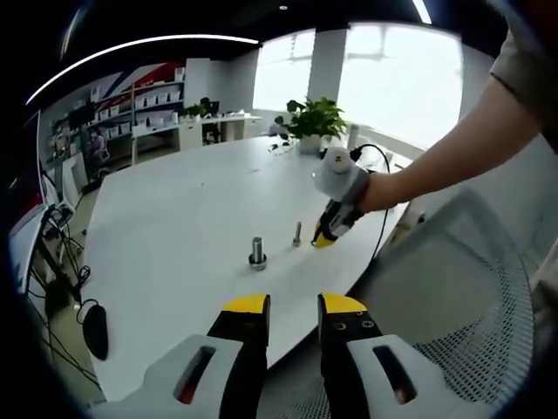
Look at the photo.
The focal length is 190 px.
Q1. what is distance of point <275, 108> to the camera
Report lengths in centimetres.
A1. About 357.9 centimetres from the camera.

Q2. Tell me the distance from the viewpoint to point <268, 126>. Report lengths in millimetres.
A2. Estimated at 3796 millimetres.

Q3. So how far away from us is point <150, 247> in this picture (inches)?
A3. That's 13.4 inches.

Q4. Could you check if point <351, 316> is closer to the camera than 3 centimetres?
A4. No.

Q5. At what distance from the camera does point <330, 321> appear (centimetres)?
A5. Around 7.8 centimetres.

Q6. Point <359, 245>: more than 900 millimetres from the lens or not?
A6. No.

